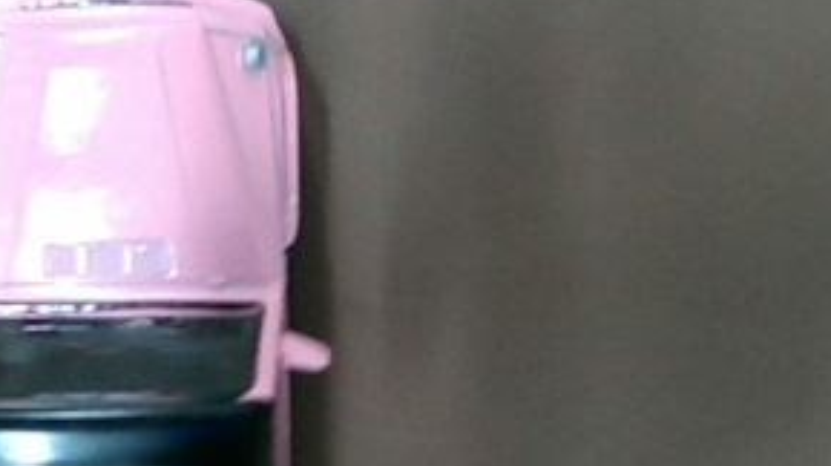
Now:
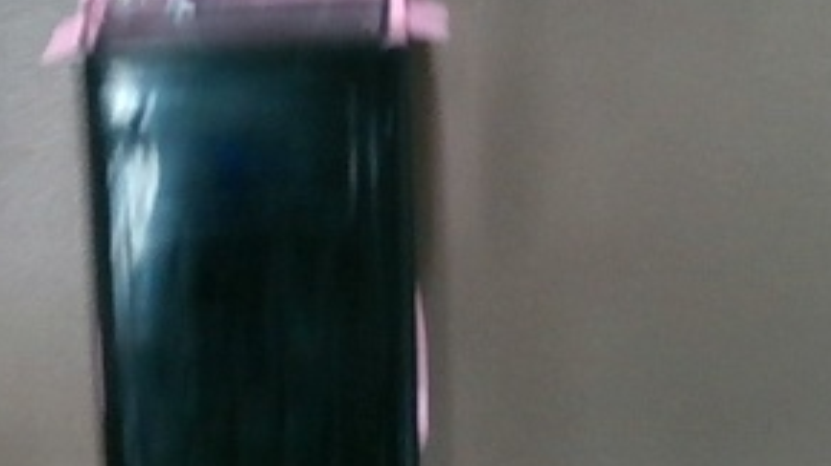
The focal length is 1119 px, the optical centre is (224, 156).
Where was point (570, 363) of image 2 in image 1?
out of view
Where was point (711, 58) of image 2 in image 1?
out of view
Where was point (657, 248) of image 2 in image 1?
out of view
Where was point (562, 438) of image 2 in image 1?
out of view
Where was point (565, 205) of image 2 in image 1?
out of view
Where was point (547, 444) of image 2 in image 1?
out of view
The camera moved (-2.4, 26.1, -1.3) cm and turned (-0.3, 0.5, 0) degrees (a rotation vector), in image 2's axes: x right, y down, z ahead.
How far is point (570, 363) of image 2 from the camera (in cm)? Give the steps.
Match in image 1: out of view, so can't triangulate
Depth by eye ~ 21.2 cm
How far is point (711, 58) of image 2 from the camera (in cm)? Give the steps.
Match in image 1: out of view, so can't triangulate
Depth by eye ~ 20.4 cm
